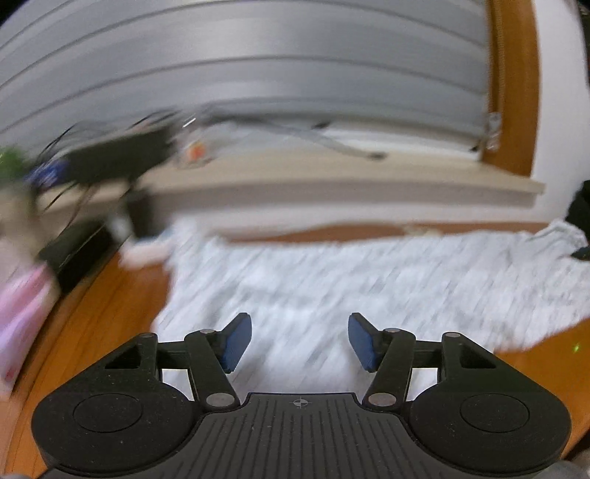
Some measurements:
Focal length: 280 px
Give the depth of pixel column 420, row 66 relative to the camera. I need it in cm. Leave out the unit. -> 40.6
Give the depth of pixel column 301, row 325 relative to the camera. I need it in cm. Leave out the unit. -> 23.1
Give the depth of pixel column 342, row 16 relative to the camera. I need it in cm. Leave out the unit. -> 34.9
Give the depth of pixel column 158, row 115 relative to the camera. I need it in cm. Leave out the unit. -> 38.6
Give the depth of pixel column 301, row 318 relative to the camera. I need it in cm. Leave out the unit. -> 23.9
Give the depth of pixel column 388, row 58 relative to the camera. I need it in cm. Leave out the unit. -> 39.4
